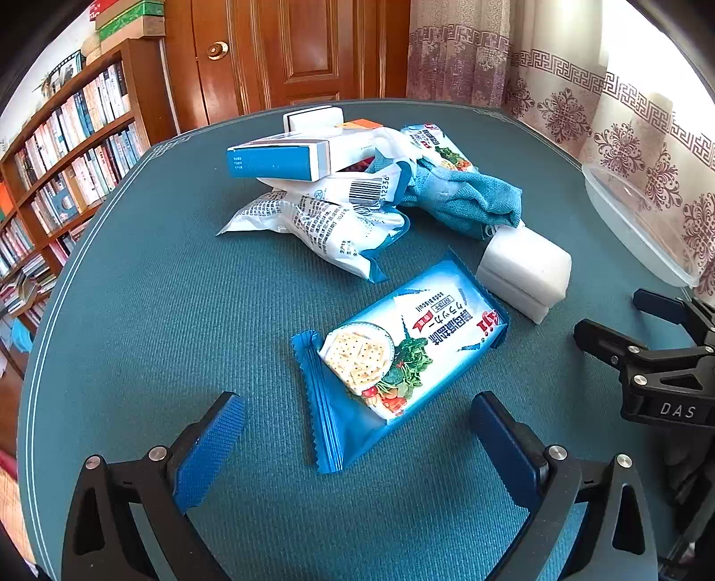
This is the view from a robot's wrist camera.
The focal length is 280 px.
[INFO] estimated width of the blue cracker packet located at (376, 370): 0.05 m
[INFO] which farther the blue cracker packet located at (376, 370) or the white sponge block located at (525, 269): The white sponge block
